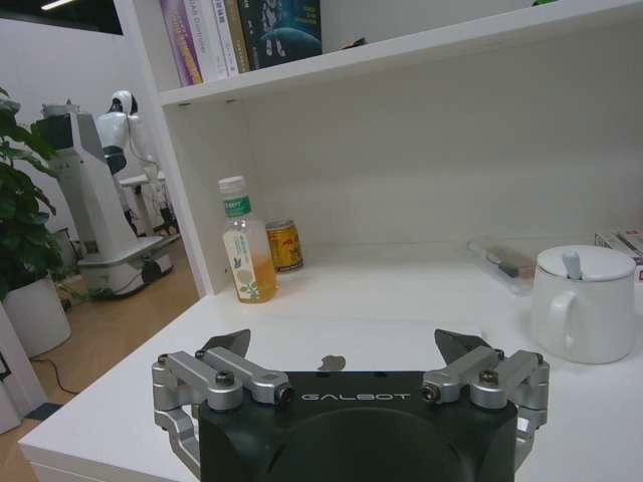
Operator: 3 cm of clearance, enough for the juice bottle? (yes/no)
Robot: no
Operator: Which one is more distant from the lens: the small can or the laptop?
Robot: the small can
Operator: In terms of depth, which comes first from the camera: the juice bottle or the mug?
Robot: the mug
